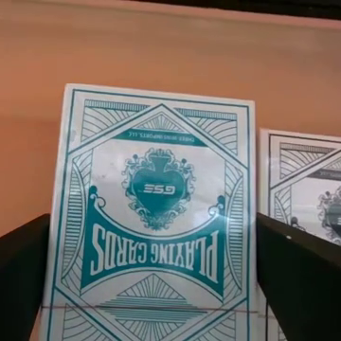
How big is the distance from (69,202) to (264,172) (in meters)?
0.076

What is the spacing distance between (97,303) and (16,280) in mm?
25

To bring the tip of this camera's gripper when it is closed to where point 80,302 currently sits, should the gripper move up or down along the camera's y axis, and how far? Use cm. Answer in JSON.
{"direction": "down", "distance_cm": 1.8}

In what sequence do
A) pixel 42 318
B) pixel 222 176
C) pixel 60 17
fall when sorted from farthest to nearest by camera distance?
pixel 60 17 > pixel 222 176 > pixel 42 318

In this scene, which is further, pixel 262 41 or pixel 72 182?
pixel 262 41

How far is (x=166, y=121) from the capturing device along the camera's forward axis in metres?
0.101

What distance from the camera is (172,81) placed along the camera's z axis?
0.449 ft

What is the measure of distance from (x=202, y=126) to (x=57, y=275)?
2.54 inches

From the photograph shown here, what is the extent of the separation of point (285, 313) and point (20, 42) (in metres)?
0.145

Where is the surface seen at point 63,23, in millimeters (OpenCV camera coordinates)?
(-49, -68, 135)

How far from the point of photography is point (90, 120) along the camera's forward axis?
95 millimetres

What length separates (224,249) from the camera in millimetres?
96

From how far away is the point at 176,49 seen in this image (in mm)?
140

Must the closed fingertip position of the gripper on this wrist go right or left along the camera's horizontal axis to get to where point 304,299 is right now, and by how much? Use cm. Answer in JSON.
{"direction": "right", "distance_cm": 4.0}

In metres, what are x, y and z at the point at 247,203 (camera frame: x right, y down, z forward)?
(0.023, 0.010, 0.100)

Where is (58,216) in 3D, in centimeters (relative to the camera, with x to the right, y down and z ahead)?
(-3.3, 1.4, 8.6)

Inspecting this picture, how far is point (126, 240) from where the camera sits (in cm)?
9.0

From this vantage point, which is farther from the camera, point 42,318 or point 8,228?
point 8,228

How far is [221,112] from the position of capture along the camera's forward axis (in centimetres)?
10.6

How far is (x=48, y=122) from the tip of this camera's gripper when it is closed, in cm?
6.2

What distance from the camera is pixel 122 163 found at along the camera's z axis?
0.309 ft

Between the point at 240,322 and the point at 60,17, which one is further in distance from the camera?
the point at 60,17

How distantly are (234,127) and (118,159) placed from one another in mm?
40

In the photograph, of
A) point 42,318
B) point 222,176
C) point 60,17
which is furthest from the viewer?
point 60,17

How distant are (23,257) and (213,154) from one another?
0.212 feet

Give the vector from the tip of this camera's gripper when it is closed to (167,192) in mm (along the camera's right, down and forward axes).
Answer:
(7, -13, -13)

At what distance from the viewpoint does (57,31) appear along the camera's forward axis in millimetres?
134
